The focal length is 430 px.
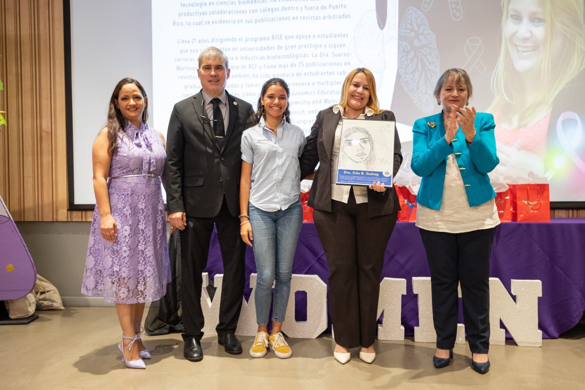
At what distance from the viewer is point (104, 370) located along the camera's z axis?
241 cm

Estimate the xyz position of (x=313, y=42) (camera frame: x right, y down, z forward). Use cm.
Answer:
(18, -125, 354)

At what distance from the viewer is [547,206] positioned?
113 inches

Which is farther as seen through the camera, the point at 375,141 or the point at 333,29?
the point at 333,29

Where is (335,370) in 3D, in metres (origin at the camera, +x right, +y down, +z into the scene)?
(0.23, 0.96, 2.35)

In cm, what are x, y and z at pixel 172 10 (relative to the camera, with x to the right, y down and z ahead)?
(-102, -157, 368)

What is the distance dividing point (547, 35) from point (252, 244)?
2.82m

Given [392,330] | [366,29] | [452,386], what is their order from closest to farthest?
1. [452,386]
2. [392,330]
3. [366,29]

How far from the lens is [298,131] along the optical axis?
8.42 ft

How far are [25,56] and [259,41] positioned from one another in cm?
211

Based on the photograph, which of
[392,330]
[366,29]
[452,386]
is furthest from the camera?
[366,29]

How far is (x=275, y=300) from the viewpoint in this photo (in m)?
2.63

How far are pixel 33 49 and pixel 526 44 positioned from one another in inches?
164

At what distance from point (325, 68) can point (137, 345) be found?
247cm

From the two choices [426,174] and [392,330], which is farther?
[392,330]

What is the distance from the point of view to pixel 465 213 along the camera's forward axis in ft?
7.47

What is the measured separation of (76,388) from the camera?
2188 mm

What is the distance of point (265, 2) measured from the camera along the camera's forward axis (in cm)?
359

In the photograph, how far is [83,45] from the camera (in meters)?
3.79

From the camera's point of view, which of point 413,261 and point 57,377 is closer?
point 57,377

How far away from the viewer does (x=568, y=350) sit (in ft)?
8.75

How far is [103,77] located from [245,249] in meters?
2.18

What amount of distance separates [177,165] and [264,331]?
3.69 feet
